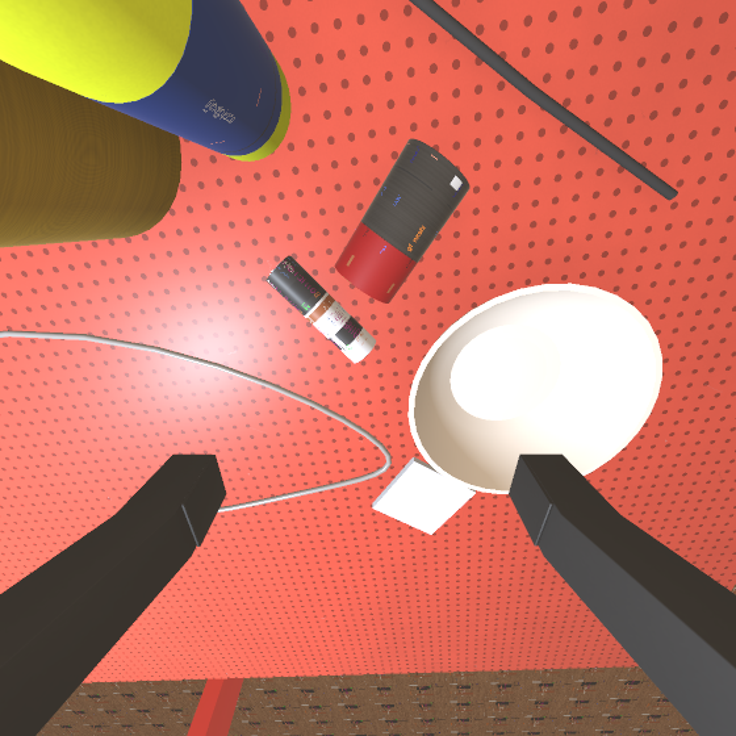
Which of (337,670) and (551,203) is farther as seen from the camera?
(337,670)

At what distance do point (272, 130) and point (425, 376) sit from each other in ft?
0.431

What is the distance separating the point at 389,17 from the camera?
0.127 metres

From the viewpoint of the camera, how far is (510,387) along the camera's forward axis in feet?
0.638

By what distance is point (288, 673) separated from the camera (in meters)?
0.375

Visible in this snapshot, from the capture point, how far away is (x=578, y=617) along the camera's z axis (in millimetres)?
309

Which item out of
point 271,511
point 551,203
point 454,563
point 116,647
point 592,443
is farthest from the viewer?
point 116,647

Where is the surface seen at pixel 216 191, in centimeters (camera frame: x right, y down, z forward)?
(-7.6, -8.8, 15.5)

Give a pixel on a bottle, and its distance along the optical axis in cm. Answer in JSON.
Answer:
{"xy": [159, 65], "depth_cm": 6.7}

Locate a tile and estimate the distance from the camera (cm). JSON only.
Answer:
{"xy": [422, 497], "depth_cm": 23.6}

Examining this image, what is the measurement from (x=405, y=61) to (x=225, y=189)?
0.325ft

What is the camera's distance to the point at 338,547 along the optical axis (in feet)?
0.890

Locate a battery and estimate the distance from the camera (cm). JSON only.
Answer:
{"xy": [321, 309], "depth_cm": 16.2}

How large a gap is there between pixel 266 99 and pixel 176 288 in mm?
109

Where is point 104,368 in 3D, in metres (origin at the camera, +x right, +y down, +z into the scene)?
(-0.169, 0.000, 0.200)

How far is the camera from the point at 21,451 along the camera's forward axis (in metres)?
0.232

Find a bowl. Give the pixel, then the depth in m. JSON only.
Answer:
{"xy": [535, 384], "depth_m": 0.193}

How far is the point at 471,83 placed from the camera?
13.5 cm

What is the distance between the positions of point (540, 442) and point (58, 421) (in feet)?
1.075

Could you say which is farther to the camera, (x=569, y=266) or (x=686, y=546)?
(x=686, y=546)

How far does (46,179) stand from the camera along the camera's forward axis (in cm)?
9.5
